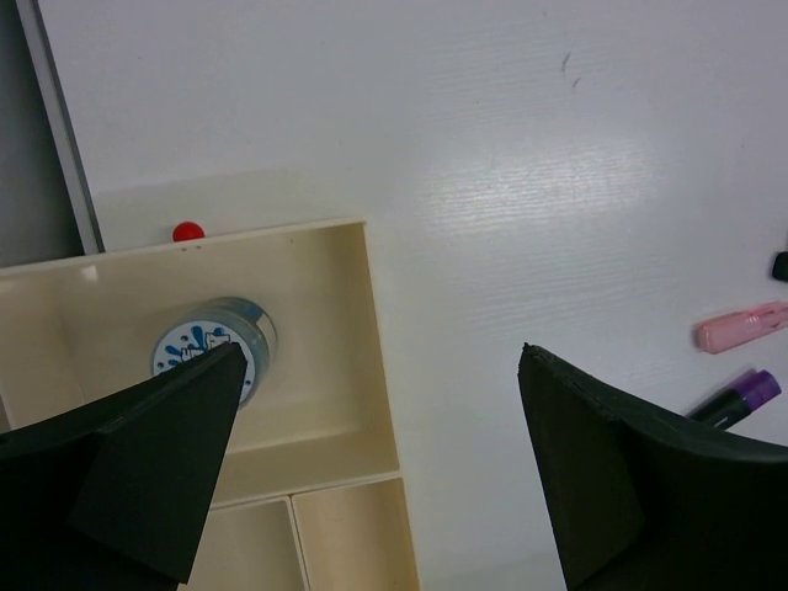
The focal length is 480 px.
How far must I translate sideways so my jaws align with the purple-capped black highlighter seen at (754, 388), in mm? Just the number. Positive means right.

307

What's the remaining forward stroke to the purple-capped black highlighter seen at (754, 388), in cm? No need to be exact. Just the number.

11

